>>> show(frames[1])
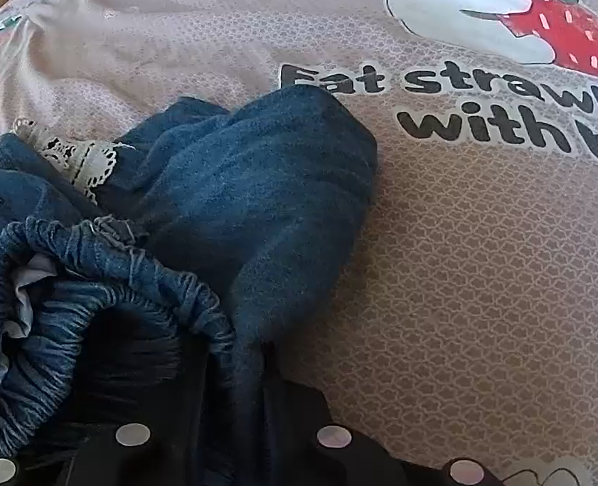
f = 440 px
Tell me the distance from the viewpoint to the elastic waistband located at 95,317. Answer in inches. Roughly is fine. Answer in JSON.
{"value_in": 4}
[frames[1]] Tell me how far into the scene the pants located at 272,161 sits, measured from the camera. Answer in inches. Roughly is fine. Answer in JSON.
{"value_in": 5}
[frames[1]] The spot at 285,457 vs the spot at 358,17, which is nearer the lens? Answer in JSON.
{"value": "spot at 285,457"}
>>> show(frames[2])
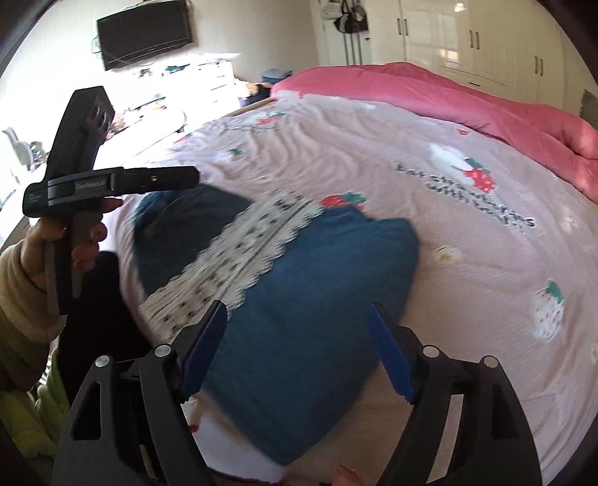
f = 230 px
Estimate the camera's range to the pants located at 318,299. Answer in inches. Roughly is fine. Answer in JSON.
{"value_in": 7}
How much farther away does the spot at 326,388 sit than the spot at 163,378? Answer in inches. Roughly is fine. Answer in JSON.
{"value_in": 3}
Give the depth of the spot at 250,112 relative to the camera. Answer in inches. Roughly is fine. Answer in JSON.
{"value_in": 30}
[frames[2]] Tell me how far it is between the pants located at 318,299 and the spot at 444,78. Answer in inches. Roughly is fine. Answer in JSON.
{"value_in": 63}
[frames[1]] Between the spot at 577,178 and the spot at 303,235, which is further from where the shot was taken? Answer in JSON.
{"value": "spot at 577,178"}
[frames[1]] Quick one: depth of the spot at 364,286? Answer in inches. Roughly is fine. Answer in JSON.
{"value_in": 5}
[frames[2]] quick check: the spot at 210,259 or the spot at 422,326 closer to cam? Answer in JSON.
{"value": "spot at 422,326"}
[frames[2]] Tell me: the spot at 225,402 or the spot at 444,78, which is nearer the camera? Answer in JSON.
{"value": "spot at 225,402"}
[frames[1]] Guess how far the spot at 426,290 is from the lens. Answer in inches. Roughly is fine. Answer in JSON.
{"value_in": 5}
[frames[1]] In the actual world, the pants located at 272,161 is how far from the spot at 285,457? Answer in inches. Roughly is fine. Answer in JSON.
{"value_in": 3}
